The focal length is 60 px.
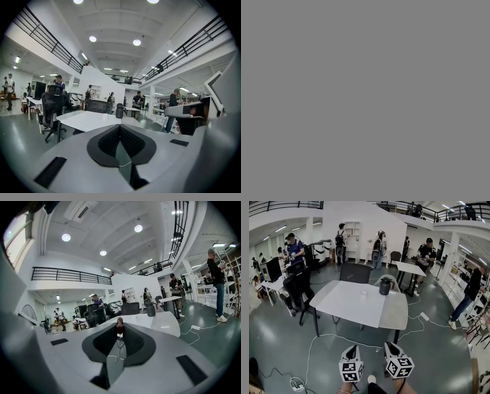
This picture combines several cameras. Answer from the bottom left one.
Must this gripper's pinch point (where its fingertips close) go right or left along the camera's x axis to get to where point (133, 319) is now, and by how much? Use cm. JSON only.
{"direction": "right", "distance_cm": 18.6}

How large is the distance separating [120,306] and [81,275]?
386.0cm

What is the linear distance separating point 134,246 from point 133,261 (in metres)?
1.954

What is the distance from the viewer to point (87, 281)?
3.754 meters

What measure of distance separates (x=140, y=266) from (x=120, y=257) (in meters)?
2.619

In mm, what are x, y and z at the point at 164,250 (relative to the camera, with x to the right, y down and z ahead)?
(3834, -4013, 3414)

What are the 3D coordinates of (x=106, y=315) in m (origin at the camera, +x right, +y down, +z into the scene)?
(-1.009, 1.320, 3.785)

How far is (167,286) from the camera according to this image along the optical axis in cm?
412.5

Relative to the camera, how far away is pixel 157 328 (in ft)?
1.464

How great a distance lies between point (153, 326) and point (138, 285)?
3.774 metres

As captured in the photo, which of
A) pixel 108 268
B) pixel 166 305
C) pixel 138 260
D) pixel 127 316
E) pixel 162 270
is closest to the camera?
pixel 127 316

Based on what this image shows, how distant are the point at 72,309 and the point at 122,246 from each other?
26.826ft

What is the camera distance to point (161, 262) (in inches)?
158.77

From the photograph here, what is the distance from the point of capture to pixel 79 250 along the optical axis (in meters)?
3.305

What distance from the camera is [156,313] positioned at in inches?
32.81

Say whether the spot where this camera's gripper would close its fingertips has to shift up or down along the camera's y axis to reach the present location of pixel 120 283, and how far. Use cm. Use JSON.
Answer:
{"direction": "up", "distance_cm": 113.9}

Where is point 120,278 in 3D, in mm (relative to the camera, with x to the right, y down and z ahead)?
(-50, -1593, 4805)

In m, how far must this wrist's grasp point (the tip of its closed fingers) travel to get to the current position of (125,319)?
0.927

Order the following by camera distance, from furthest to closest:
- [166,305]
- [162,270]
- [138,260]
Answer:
[138,260], [162,270], [166,305]

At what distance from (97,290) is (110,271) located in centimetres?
274.4

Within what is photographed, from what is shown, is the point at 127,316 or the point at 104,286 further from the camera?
the point at 104,286

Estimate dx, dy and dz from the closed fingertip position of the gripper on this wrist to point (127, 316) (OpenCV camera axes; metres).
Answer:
(0.133, 0.363, 1.009)

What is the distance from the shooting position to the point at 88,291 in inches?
163.05

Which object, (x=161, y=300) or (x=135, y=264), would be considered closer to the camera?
(x=161, y=300)

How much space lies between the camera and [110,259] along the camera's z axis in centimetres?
558.8

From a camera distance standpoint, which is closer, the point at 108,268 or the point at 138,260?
the point at 108,268

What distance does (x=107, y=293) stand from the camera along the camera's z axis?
4796 mm
